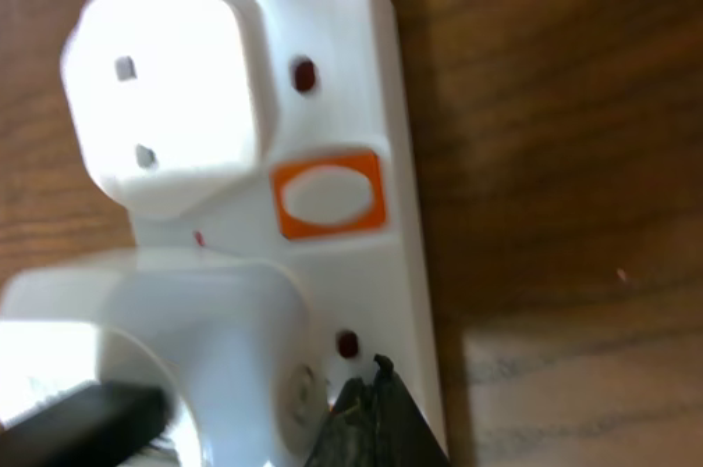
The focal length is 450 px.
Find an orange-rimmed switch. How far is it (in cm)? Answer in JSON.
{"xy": [327, 188], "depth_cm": 9.0}
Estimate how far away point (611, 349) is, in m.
0.099
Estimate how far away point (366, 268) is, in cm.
9.3
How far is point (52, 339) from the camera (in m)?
0.077
